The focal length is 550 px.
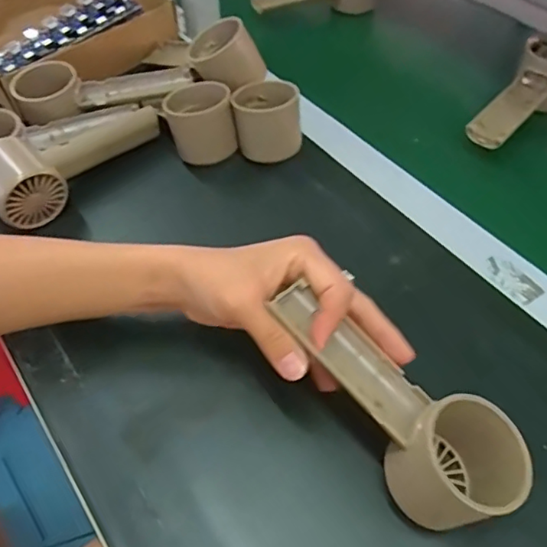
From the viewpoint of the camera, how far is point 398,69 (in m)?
0.75

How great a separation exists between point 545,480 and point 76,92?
0.48 m

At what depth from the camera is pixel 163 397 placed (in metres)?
0.36

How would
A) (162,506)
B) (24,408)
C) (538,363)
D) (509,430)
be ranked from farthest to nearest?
1. (24,408)
2. (538,363)
3. (162,506)
4. (509,430)

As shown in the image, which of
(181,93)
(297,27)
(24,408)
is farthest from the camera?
(24,408)

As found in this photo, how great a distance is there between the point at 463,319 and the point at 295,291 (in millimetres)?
149

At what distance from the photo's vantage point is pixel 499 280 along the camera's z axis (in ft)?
1.33

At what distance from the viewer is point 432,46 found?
73.0 cm

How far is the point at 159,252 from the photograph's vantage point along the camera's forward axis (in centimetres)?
34.4

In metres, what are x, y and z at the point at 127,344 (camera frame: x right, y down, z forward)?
(-0.103, 0.050, 0.392)

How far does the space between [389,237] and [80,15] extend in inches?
14.64

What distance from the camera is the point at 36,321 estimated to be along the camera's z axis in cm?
35.7

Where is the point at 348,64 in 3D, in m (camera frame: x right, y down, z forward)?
(0.103, -0.287, 0.742)

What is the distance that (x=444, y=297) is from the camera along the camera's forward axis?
40.7cm

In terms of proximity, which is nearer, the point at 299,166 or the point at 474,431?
the point at 474,431

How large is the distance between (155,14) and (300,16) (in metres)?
0.21

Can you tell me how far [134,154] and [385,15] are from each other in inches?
15.79

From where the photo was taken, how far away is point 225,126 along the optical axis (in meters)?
0.47

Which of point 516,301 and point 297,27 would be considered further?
point 297,27

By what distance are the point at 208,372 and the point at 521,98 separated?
38.1cm

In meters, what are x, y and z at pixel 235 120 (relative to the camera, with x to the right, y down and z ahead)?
(-0.033, -0.131, 0.463)

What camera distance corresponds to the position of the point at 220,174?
0.49m
